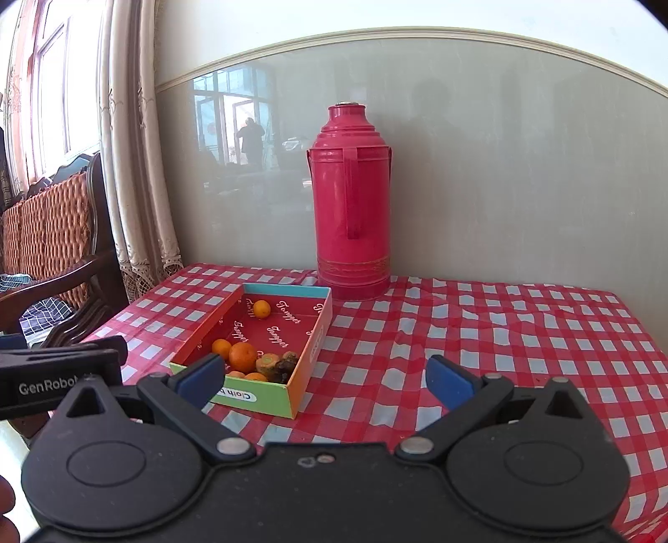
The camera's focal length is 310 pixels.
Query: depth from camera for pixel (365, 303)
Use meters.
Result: approximately 0.573 m
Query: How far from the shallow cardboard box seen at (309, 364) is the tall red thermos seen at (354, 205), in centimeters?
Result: approximately 25.9 cm
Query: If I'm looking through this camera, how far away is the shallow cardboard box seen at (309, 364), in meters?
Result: approximately 0.390 m
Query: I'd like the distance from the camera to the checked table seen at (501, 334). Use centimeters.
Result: approximately 44.1 cm
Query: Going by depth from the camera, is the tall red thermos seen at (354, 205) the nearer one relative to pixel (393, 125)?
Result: yep
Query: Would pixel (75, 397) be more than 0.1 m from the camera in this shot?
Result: nope
